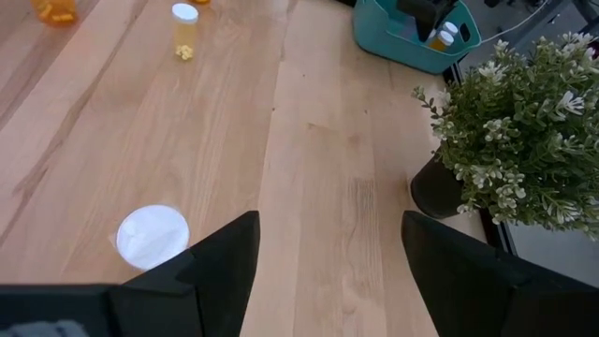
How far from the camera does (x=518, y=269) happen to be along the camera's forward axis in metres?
0.06

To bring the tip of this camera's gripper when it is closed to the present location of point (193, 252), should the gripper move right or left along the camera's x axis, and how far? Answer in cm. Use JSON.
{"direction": "left", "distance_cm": 3.6}

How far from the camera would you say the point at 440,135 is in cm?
26.5

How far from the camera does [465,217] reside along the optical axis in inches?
15.55

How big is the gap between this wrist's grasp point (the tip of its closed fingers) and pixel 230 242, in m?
0.04

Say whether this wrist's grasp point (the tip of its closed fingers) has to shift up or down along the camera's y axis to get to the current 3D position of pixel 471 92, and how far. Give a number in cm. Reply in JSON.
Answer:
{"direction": "up", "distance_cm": 9.0}

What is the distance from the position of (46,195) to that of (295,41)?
0.36m

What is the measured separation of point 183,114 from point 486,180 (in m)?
0.30

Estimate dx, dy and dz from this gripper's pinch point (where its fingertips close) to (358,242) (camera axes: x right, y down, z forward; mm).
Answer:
(52, 59, 216)

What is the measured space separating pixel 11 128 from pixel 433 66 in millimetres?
564

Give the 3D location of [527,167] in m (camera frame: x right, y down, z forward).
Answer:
(0.180, -0.003, 0.239)

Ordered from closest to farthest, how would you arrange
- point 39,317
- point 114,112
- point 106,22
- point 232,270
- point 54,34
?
point 39,317
point 232,270
point 114,112
point 54,34
point 106,22

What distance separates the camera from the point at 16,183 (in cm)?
24.8

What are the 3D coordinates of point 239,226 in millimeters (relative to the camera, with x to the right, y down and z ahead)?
(-18, 17, 90)

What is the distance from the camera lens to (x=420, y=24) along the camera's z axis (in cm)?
44.9

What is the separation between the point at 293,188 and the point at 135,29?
27.8cm

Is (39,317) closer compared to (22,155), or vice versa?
(39,317)

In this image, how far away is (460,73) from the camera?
1.789 feet

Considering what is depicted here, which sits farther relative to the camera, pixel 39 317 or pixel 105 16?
pixel 105 16

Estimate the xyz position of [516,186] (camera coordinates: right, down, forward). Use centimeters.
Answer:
(16.7, 1.3, 23.2)

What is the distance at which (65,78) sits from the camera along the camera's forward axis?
0.31 m

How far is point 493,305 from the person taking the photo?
0.06m

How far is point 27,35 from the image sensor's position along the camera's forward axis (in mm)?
318

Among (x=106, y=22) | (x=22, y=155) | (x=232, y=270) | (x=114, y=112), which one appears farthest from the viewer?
(x=106, y=22)

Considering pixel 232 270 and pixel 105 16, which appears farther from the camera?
pixel 105 16

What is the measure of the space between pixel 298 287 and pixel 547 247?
34.4 centimetres

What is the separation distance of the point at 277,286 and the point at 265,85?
0.812 ft
